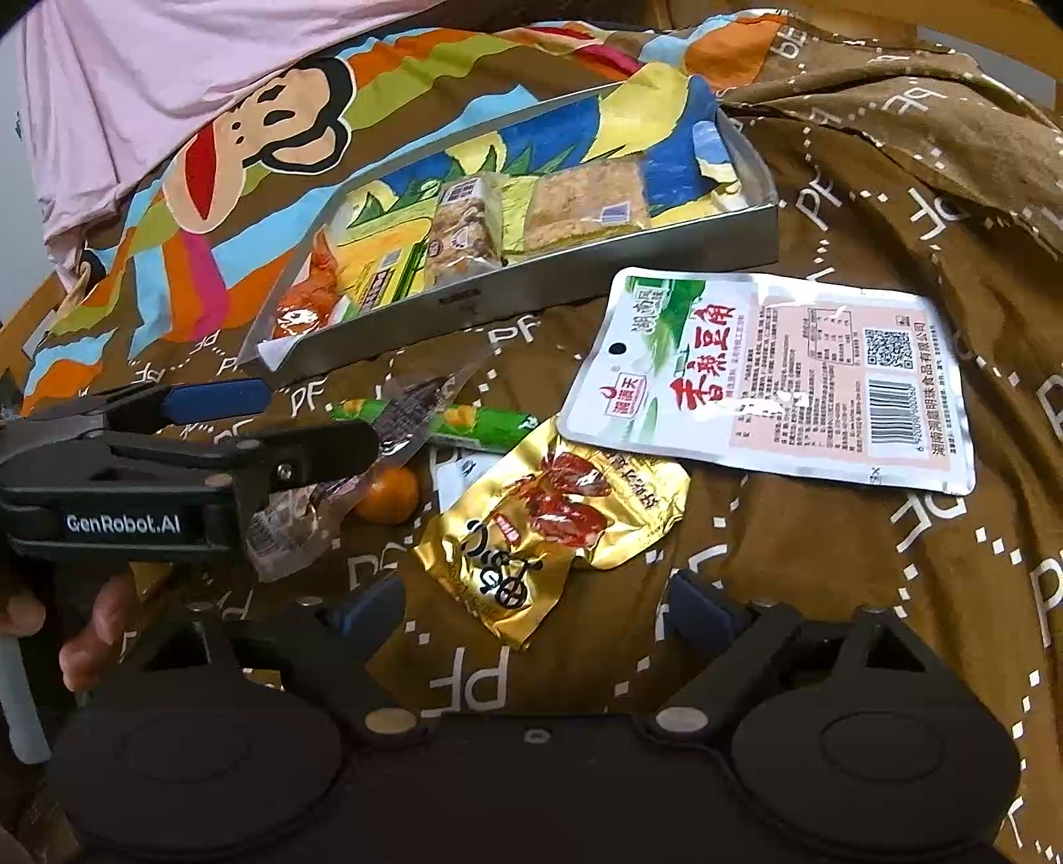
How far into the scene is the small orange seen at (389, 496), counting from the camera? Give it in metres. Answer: 0.209 m
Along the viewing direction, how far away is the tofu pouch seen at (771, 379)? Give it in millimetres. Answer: 169 mm
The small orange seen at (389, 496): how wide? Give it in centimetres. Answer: 2.4 cm
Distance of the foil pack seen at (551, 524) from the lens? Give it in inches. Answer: 6.9 in
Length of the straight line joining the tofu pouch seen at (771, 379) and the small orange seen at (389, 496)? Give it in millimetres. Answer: 163 mm
